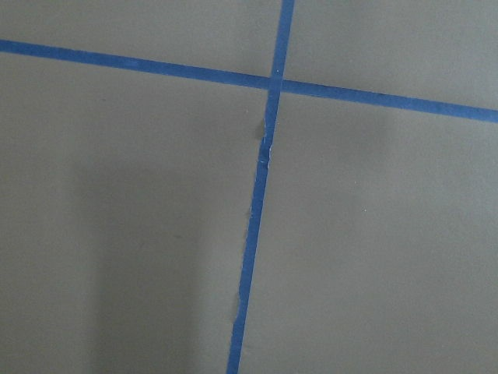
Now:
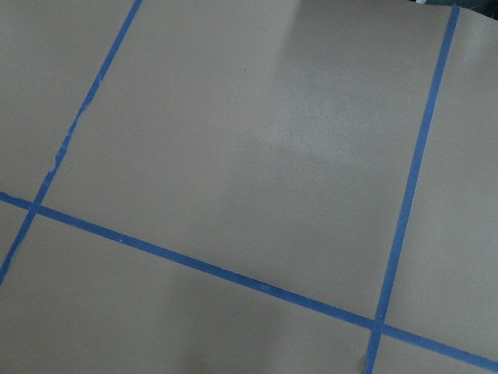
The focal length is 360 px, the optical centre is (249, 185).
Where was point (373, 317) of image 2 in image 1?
[268, 74]
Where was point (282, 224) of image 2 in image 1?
out of view
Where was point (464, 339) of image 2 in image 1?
[379, 79]
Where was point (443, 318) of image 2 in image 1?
[352, 59]
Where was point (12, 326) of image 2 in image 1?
out of view
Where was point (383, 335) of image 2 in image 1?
[282, 93]
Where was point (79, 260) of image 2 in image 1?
out of view
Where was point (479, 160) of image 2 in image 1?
out of view
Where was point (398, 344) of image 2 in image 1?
[301, 99]
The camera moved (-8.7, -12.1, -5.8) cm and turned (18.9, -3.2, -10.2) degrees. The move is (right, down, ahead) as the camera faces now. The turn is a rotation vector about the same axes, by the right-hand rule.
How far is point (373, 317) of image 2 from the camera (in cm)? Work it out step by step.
Same point in image 1: (268, 74)
Lens distortion: small
Without the rotation = (268, 74) rotated by (-18.9, 3.2, 10.2) degrees = (295, 202)
Disparity in y = 202 − 317 = -115 px
Pixels from centre = 202 − 185 = 17 px
Depth = (focal length × move down − pixels from centre × move ahead) ÷ disparity = (360 × (-12.1) − 17 × (-5.8)) ÷ (-115) = (-4356 − (-98.6)) ÷ (-115) = -4257.4 ÷ (-115) = 37.0 cm
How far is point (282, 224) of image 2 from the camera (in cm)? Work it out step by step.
Same point in image 1: out of view, so can't triangulate
Estimated depth ≈ 39.9 cm
